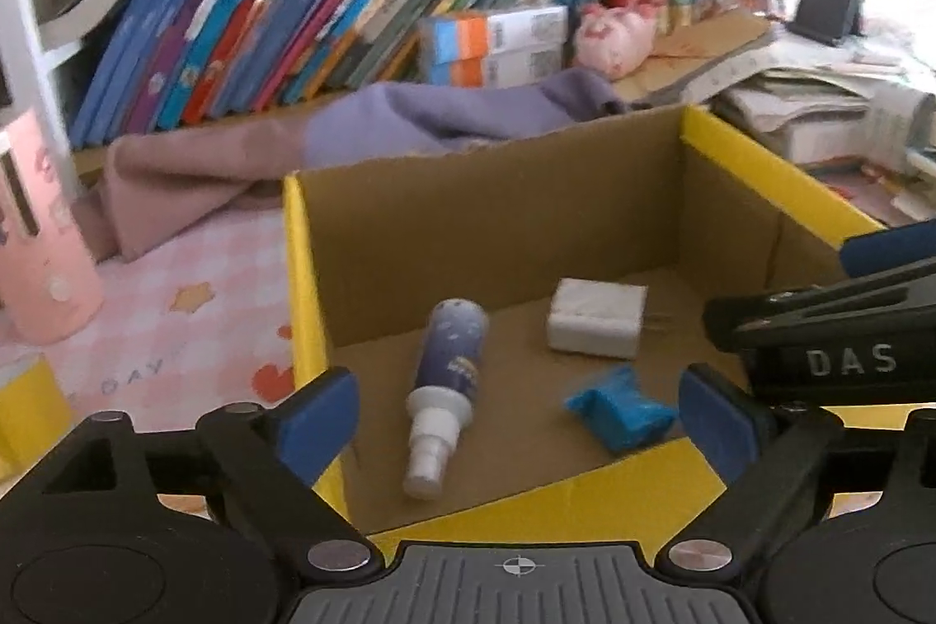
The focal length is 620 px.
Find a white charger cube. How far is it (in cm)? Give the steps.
Location: (594, 318)
Edges: (549, 313), (642, 323)
Apparent span = √((642 - 549)² + (323 - 313)²) = 94 px
Real span ≈ 5.1 cm
Depth = focal length × real span / apparent span = 620 × 5.1 / 94 = 33.6 cm
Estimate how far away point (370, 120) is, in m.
0.513
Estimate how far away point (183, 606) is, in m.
0.047
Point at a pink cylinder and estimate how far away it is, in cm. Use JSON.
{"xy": [13, 203], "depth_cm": 29.8}
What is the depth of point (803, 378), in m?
0.124
